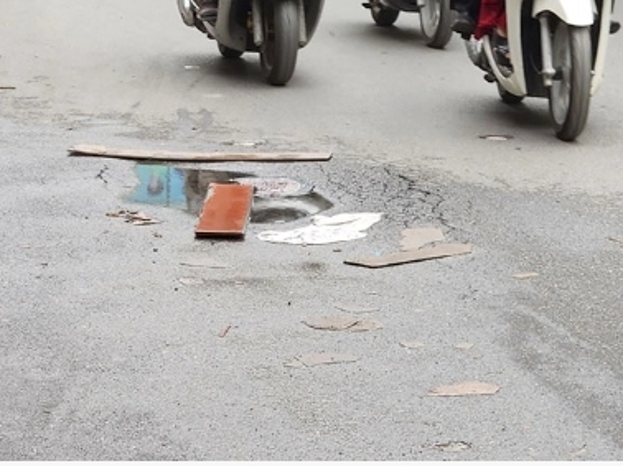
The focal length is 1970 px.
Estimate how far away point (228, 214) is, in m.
6.91
